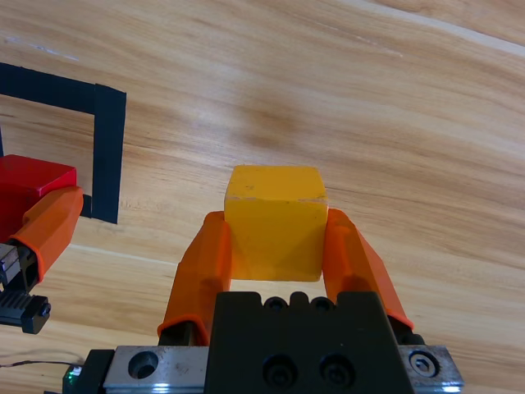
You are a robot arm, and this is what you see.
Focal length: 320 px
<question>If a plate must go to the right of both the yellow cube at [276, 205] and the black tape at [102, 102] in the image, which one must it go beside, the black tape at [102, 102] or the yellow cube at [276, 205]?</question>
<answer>The yellow cube.</answer>
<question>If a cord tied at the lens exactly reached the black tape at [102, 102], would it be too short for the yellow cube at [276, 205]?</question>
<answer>No.</answer>
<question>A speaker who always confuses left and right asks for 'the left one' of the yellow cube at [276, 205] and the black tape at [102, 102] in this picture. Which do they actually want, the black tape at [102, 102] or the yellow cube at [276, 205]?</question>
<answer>The yellow cube.</answer>
